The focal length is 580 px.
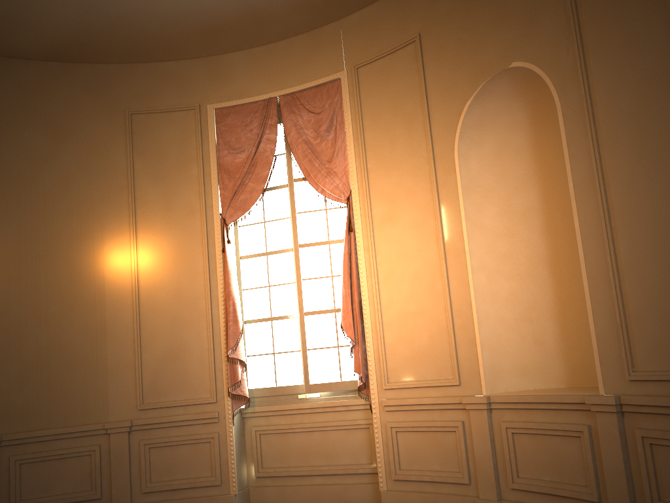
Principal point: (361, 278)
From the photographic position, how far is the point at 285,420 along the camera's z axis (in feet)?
17.3

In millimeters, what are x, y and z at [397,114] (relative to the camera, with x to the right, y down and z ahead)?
(296, -1361, 4819)

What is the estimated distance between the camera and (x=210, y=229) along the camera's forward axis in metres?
5.40

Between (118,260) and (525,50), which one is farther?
(118,260)

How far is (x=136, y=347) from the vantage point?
17.1 ft

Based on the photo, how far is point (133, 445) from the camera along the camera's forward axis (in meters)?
5.11

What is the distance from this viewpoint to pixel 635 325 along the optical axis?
320 centimetres

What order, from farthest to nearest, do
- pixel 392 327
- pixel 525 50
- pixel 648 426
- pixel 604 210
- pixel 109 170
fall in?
pixel 109 170 → pixel 392 327 → pixel 525 50 → pixel 604 210 → pixel 648 426

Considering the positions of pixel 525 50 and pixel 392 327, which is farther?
pixel 392 327

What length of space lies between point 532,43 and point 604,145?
976 mm

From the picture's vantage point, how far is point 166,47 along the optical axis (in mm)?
5415

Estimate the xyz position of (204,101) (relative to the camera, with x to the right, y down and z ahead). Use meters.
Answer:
(-1.51, -1.70, 5.58)

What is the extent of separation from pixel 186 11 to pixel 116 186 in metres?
1.70

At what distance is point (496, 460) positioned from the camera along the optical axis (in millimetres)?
4077

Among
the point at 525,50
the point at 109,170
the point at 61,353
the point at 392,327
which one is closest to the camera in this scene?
the point at 525,50

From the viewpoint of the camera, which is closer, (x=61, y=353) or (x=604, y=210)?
(x=604, y=210)

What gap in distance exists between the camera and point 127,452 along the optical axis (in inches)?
199

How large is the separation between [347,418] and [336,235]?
1629mm

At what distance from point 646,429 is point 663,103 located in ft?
5.62

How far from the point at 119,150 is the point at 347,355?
2.89 meters

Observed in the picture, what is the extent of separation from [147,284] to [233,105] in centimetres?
187

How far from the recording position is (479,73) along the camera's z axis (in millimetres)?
4260

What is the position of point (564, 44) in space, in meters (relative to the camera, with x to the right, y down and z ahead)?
(1.26, -1.46, 3.62)
